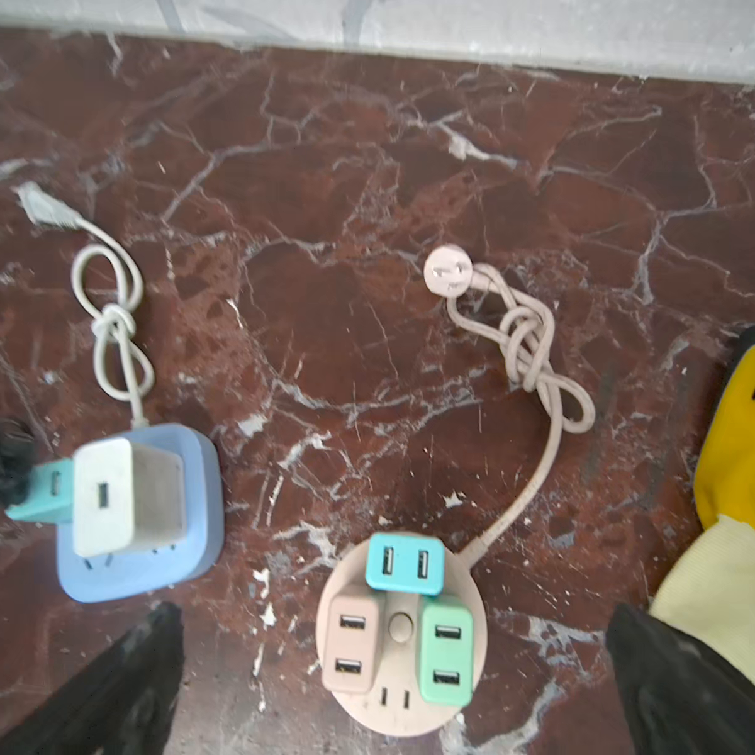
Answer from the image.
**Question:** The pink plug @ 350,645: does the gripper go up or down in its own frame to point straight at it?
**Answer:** In the tool frame, pointing straight at the pink plug @ 350,645 requires the gripper to move down.

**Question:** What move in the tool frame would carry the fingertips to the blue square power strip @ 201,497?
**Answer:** In the gripper frame, the offset from the fingertips to the blue square power strip @ 201,497 is 0.128m to the left, 0.102m down and 0.154m forward.

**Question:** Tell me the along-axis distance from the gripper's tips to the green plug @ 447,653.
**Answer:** About 0.068m along the axis.

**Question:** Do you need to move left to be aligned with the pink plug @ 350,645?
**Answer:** yes

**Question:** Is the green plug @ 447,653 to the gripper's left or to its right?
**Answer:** I'd say right.

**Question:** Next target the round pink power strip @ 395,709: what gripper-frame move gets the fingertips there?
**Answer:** 0.001m to the right, 0.174m down and 0.075m forward in the hand's frame.

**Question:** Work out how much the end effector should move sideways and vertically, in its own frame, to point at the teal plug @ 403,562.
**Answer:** To line the gripper up with the teal plug @ 403,562 in its own frame, it should move 0.005m to the right and 0.089m down.

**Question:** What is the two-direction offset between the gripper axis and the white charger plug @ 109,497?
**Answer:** The sideways and vertical offset from the gripper's axis to the white charger plug @ 109,497 is 0.152m to the left and 0.065m down.

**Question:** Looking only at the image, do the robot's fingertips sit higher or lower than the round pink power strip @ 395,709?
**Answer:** The robot's fingertips are higher in the image.

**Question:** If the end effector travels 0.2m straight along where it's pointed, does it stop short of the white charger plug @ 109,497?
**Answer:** no

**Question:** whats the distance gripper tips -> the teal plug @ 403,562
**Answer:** The teal plug @ 403,562 is 0.130m away.

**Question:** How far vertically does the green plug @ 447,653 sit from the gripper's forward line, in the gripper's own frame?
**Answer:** That's 0.116m down, gripper frame.

